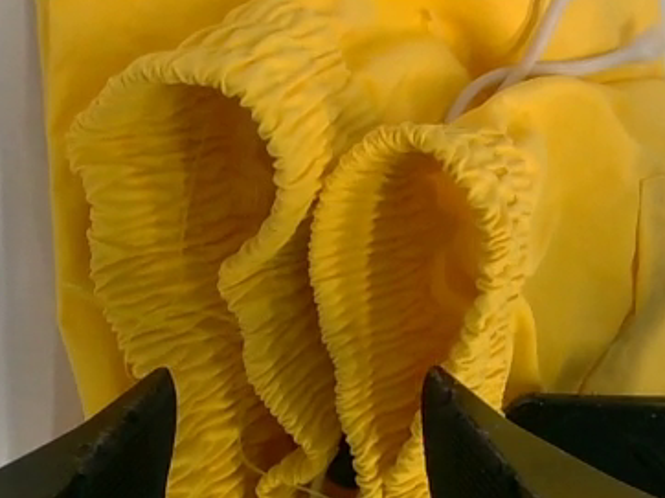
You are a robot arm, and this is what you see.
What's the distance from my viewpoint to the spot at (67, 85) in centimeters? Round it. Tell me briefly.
Roughly 17 centimeters from the viewpoint.

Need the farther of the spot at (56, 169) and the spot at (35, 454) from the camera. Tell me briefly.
The spot at (56, 169), by depth.

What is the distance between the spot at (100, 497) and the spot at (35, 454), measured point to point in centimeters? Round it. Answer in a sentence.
I get 1 centimeter.

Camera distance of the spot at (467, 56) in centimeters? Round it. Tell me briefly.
24 centimeters, roughly.

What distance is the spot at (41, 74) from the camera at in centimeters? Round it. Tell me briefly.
About 18 centimeters from the camera.

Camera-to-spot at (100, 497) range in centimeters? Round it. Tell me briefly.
Maybe 9 centimeters.

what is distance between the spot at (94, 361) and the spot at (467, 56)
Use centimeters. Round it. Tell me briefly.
15 centimeters or so.

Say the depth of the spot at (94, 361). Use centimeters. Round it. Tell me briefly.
18 centimeters from the camera.

